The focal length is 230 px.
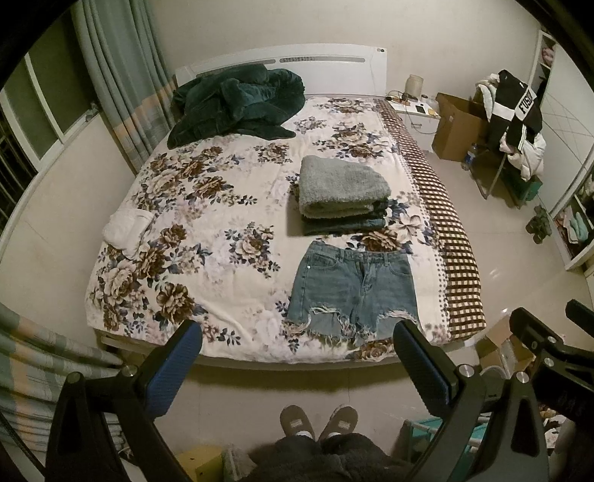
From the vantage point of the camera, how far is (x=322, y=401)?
3.323ft

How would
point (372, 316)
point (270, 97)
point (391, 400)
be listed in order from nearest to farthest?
point (372, 316) → point (391, 400) → point (270, 97)

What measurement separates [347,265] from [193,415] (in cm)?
120.3

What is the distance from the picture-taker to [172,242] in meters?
0.988

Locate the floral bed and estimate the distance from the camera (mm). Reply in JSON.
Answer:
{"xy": [204, 238], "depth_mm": 989}

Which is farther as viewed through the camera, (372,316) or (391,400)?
(391,400)

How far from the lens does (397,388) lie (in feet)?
3.319

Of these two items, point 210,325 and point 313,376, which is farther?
point 313,376

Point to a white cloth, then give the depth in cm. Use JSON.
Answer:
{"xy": [128, 227], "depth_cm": 101.6}

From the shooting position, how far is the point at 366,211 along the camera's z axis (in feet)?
2.833

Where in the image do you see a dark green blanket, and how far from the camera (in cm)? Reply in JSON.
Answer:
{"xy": [234, 104], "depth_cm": 133.5}

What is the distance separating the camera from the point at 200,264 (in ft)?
3.007

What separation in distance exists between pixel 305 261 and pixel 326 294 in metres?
0.152

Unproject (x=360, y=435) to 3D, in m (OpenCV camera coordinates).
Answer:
(0.226, 0.678, 0.578)

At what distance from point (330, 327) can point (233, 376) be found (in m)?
0.734

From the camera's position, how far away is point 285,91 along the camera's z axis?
165.8 centimetres

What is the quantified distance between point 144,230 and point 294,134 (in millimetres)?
1092

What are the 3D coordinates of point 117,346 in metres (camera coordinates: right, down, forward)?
(-0.981, 0.556, 0.886)

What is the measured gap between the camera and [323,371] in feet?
3.633

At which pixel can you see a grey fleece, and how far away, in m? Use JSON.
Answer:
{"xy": [342, 191], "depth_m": 0.835}

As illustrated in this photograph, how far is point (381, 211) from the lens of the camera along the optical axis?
2.962ft
